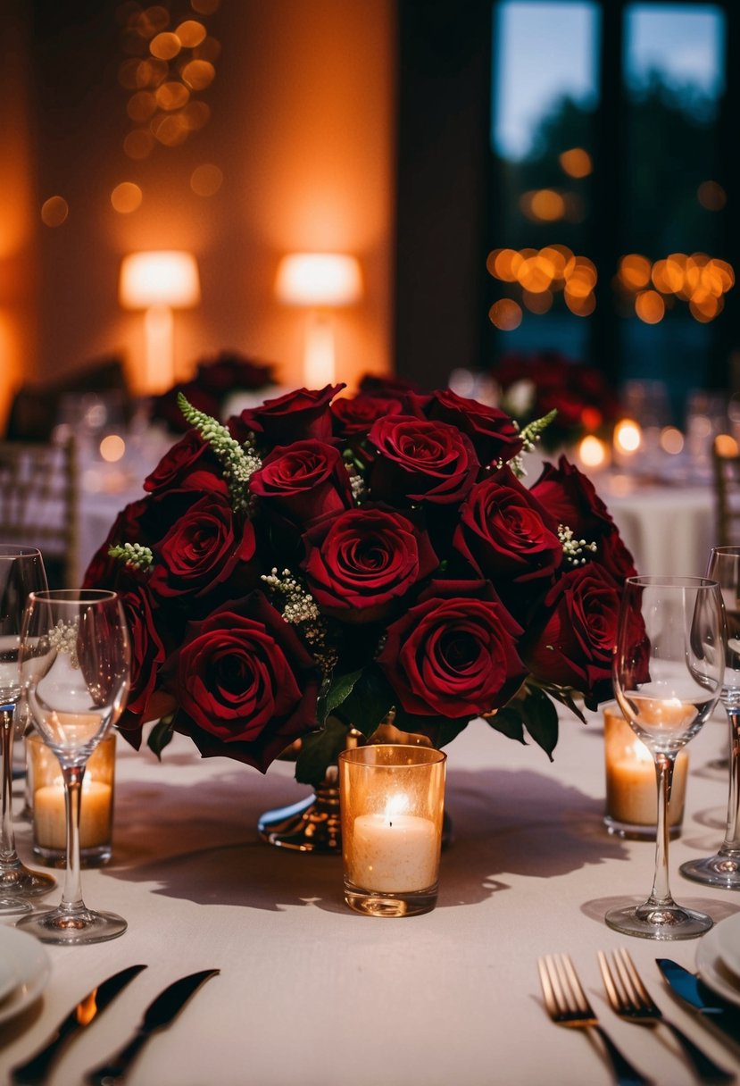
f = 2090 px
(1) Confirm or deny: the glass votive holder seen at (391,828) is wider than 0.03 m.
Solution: Yes.
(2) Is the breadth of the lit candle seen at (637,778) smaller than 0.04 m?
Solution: No.
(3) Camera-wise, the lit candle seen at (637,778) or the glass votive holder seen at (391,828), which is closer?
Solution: The glass votive holder.
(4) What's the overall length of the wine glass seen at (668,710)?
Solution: 0.22 m.
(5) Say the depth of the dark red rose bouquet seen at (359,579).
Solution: 1.29 m.
